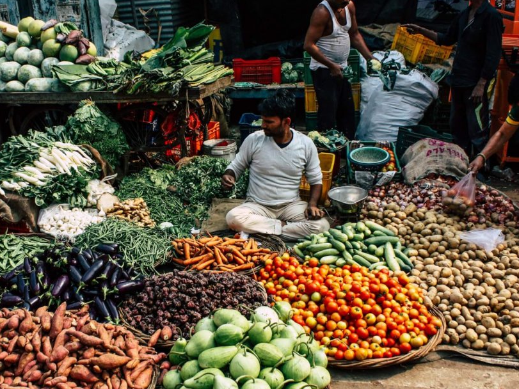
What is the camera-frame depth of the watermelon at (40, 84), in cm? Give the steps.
Edge pixels: (25, 85), (50, 85)
Real span across the view ≈ 36.5 cm
Span in pixels = 50 − 25 = 25 px
Focal length ≈ 510 px
Depth = focal length × real span ÷ span in pixels = 510 × 36.5 ÷ 25 = 744.6 cm
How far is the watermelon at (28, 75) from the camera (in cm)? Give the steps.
Edge pixels: (17, 74), (41, 74)
Real span across the view ≈ 35.5 cm
Span in pixels = 41 − 17 = 24 px
Depth = focal length × real span ÷ span in pixels = 510 × 35.5 ÷ 24 = 754.4 cm
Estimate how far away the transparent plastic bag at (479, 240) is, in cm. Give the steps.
Edge pixels: (460, 239), (503, 235)
Real span across the view ≈ 37.6 cm
Span in pixels = √((503 − 460)² + (239 − 235)²) = 43 px
Depth = focal length × real span ÷ span in pixels = 510 × 37.6 ÷ 43 = 446.0 cm
